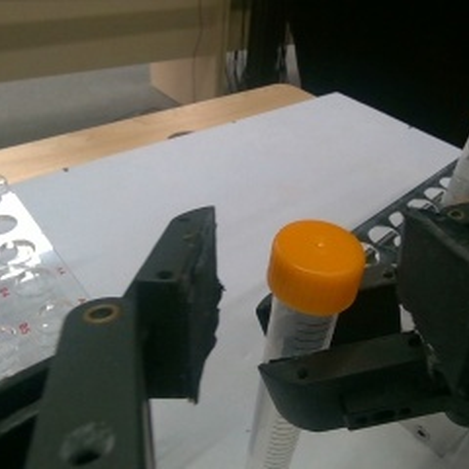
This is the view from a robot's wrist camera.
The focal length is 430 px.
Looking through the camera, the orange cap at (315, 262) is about 9.2 centimeters away.
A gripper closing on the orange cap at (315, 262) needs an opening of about 2.0 centimeters.
